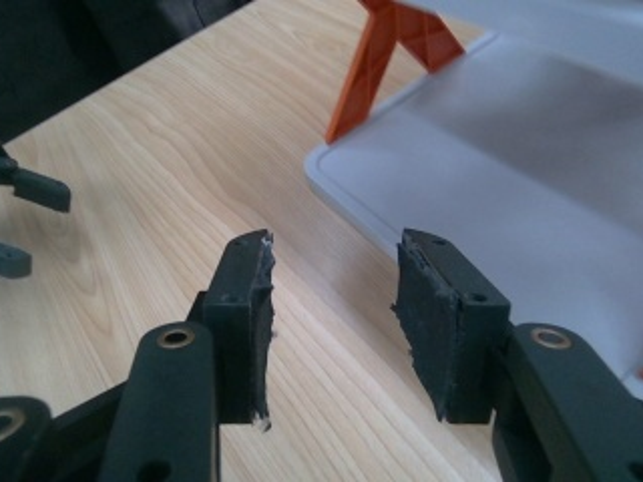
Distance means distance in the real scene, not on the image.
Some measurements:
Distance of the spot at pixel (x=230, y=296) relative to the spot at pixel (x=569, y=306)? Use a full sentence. The 3D distance between the spot at pixel (x=569, y=306) and the spot at pixel (x=230, y=296) comes to 21.3 centimeters.
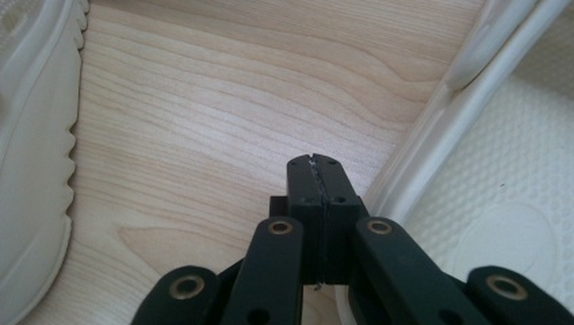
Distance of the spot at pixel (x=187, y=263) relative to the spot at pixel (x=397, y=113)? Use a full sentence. The 3D distance between the spot at pixel (x=397, y=113) and the spot at pixel (x=187, y=263) comes to 12.1 centimeters.
